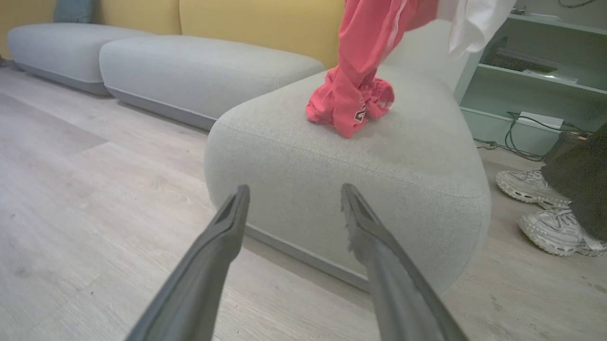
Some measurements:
Give me the depth of point (x=118, y=102). Measure in centimetres.

around 143.2 cm

farther from camera: the seat at (x=379, y=161) or point (x=133, y=254)?

point (x=133, y=254)

Out of point (x=310, y=79) and point (x=452, y=273), which is closer in?

point (x=452, y=273)

Which is the more faraway one, point (x=175, y=42) or point (x=313, y=297)?

point (x=175, y=42)

